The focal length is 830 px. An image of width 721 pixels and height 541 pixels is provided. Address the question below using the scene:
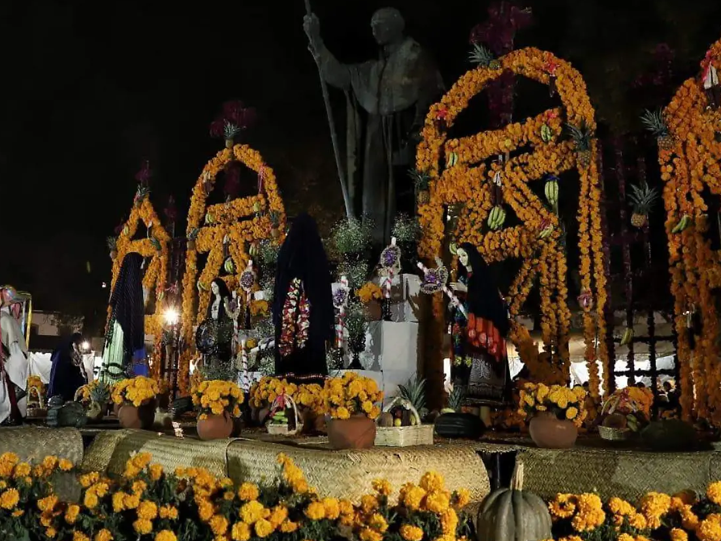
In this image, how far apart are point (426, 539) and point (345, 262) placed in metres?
8.67

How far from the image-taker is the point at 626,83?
14.3 metres

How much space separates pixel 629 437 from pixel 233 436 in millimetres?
3312

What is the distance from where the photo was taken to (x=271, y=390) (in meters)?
7.41

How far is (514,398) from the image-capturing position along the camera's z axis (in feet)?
32.9

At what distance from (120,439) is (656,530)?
429cm

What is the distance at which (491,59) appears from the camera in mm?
11925

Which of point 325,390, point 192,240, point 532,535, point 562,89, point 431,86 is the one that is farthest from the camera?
point 192,240

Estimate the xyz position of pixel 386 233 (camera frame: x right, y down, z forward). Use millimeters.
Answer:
(393, -576, 12991)

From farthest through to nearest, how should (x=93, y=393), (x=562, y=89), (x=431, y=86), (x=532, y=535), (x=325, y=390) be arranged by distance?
1. (x=431, y=86)
2. (x=562, y=89)
3. (x=93, y=393)
4. (x=325, y=390)
5. (x=532, y=535)

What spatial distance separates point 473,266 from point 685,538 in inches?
260

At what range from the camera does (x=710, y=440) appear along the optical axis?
7.23m

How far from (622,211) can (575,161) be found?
85 centimetres

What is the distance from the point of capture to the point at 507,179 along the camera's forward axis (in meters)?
11.6

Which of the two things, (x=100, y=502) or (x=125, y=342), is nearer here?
(x=100, y=502)

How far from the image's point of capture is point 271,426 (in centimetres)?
695

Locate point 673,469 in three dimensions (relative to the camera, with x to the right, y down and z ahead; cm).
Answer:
(182, 116, 517)

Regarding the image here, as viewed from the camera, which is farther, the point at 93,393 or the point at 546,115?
the point at 546,115

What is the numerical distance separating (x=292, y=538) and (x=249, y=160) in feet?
39.8

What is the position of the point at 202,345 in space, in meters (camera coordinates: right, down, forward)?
(-2.98, 1.41, 15.51)

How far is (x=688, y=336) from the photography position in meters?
9.97

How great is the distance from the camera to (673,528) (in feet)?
13.2

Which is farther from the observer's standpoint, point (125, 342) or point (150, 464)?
point (125, 342)
